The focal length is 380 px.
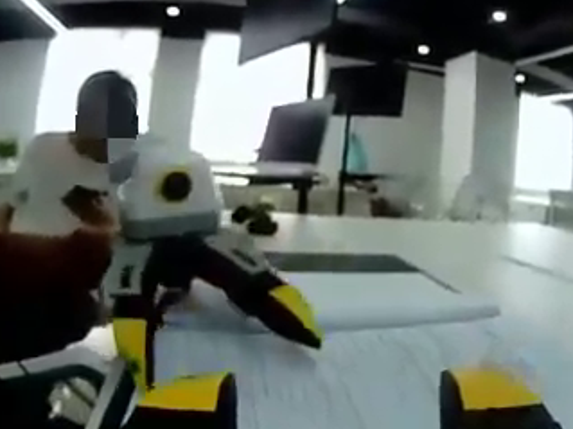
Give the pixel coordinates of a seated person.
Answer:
(90,185)

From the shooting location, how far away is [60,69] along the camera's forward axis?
4300 mm

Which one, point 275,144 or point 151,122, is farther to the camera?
point 151,122

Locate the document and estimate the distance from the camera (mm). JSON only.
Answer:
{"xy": [369, 410], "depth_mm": 190}

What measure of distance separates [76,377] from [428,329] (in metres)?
0.28

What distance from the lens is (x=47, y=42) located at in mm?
4193

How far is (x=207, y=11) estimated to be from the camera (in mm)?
4352

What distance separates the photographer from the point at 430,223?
1.06 metres

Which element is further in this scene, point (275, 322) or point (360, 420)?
point (275, 322)

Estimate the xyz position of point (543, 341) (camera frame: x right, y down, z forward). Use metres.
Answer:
(0.219, 0.116, 0.264)

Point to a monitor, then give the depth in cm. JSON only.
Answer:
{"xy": [297, 131], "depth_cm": 122.4}

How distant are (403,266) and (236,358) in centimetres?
36.0

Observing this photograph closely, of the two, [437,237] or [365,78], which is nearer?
[437,237]

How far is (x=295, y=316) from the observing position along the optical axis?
240 mm

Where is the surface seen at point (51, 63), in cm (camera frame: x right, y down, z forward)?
(-335.6, -200.4, 426.0)

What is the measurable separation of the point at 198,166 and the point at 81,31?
18.043 ft

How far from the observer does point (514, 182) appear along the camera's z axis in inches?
174.43

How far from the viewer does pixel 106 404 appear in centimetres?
17.6

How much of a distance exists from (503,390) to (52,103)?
5580 millimetres

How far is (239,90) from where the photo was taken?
4714 millimetres
